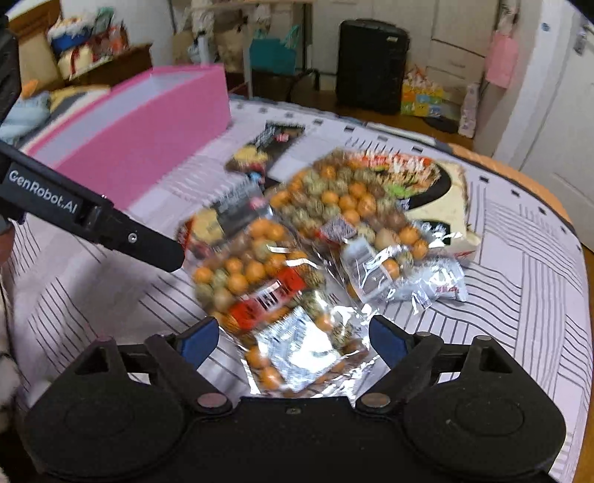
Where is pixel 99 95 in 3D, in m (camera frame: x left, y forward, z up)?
(0.672, 0.664, 0.564)

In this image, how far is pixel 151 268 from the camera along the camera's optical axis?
23.9 centimetres

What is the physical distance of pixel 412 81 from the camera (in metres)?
1.20

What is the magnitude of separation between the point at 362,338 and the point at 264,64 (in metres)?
1.55

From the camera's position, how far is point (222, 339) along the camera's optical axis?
197mm

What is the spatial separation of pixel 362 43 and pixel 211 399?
4.906 feet

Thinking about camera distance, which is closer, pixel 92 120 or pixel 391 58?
pixel 92 120

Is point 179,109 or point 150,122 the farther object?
point 179,109

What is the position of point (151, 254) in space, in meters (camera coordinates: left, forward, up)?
(0.097, 0.174, 0.003)

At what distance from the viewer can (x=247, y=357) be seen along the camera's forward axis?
0.18 m

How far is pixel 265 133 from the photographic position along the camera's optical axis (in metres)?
0.36

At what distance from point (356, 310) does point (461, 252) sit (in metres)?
0.11

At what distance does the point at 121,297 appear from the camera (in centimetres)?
22.1

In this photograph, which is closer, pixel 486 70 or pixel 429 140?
pixel 429 140

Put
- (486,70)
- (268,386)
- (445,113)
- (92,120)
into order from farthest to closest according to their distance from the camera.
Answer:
1. (445,113)
2. (486,70)
3. (92,120)
4. (268,386)

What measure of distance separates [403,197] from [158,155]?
28.9 cm

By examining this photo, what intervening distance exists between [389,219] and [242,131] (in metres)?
0.29

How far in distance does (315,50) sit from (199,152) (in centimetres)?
141.6

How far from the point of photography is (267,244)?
0.21 m

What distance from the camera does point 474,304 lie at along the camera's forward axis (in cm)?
20.3

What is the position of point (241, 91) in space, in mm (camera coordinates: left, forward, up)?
(251, 1167, 812)

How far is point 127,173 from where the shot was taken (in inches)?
10.75

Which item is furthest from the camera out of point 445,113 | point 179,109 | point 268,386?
point 445,113
